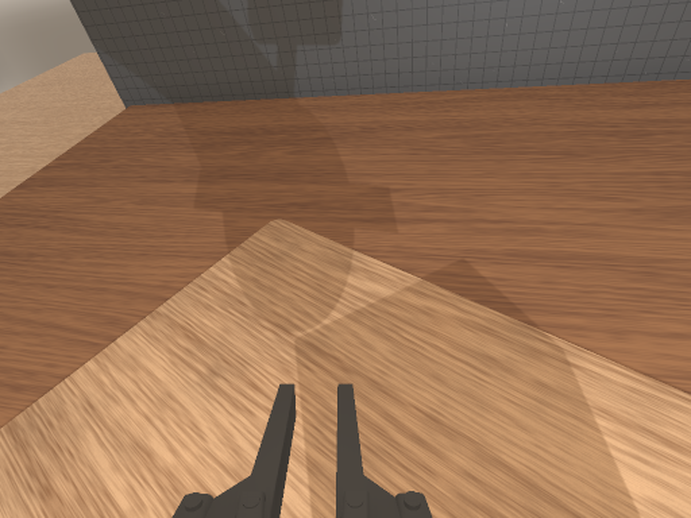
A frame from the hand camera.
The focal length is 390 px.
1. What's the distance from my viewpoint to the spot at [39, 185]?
Close to 0.495 meters.
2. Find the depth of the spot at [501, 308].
I'd estimate 0.269 meters.
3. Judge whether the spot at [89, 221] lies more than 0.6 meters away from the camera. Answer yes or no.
No
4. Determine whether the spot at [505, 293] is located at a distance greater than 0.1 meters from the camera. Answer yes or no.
Yes
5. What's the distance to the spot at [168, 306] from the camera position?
It's about 0.308 meters away.
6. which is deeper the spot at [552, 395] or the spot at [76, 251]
The spot at [76, 251] is further.
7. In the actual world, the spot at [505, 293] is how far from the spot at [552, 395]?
They're about 0.079 meters apart.
